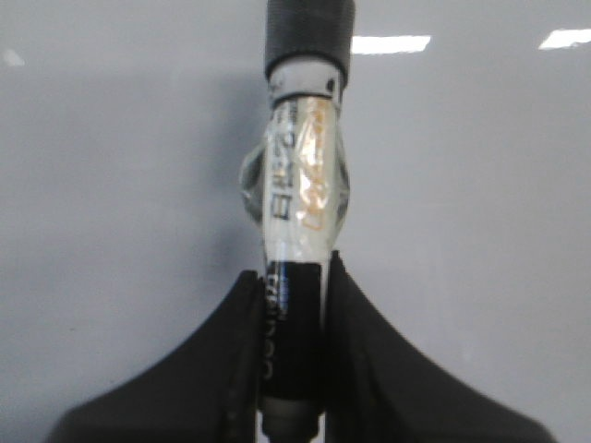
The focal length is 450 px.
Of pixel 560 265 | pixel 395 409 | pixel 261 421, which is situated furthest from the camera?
pixel 560 265

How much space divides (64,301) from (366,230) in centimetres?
12.0

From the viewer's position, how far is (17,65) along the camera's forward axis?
0.15 metres

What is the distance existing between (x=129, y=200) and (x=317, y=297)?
94 mm

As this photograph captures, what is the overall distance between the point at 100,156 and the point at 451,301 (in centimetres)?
15.1

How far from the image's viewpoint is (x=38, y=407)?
0.600 ft

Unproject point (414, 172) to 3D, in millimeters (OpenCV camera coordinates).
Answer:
(46, -11, 178)

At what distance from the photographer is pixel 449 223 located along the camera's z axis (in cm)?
18.5

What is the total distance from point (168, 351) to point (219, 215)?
60 millimetres

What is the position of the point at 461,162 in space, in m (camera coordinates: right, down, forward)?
(0.065, -0.015, 0.179)

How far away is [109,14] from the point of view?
0.15 meters

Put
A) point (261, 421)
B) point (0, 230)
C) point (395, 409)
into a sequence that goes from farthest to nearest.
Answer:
point (0, 230), point (261, 421), point (395, 409)

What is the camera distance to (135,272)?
0.573 feet

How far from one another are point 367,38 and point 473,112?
0.05m

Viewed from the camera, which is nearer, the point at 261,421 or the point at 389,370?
the point at 389,370

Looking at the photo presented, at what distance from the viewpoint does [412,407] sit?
6.4 cm

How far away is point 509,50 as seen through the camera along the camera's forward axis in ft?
0.56

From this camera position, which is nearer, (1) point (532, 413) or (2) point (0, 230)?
(2) point (0, 230)

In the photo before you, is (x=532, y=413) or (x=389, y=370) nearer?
(x=389, y=370)

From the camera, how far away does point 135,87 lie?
15.9 centimetres

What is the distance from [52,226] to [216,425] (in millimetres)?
137

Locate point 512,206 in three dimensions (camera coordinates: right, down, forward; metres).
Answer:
(0.088, 0.002, 0.186)

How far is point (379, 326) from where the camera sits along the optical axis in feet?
0.30
